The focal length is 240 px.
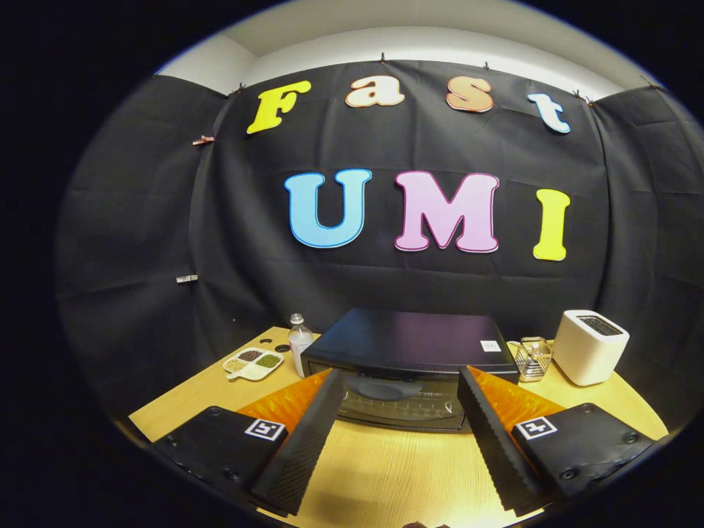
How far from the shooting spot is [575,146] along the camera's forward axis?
1.873 ft

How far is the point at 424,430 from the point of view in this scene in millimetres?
316

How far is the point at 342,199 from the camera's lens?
2.740 ft

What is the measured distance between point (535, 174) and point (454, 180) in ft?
1.132

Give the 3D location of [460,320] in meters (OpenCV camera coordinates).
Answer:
(0.214, 0.131, 0.432)

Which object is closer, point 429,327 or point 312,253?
point 429,327

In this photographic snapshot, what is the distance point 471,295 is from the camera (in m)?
0.763

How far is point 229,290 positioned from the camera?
951 millimetres

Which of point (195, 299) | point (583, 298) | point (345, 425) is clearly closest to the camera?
point (345, 425)

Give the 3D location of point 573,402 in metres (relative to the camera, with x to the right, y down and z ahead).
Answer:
(0.462, 0.355, 0.258)

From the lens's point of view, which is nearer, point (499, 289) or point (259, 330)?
point (499, 289)

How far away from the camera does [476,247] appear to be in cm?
74.5

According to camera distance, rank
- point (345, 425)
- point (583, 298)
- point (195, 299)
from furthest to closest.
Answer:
point (195, 299) > point (583, 298) > point (345, 425)

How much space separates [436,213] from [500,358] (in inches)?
24.18

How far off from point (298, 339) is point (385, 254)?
457 millimetres

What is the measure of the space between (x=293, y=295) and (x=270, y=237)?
26.9 centimetres

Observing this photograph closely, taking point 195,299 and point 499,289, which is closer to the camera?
point 499,289

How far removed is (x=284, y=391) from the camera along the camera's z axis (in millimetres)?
107

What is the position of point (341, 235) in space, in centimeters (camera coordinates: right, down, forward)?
(-4.0, -11.8, 85.1)

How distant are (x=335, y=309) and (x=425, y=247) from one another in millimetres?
419

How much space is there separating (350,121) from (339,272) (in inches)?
26.80

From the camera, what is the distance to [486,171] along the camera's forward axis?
0.706 m

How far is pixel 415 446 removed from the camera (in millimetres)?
283
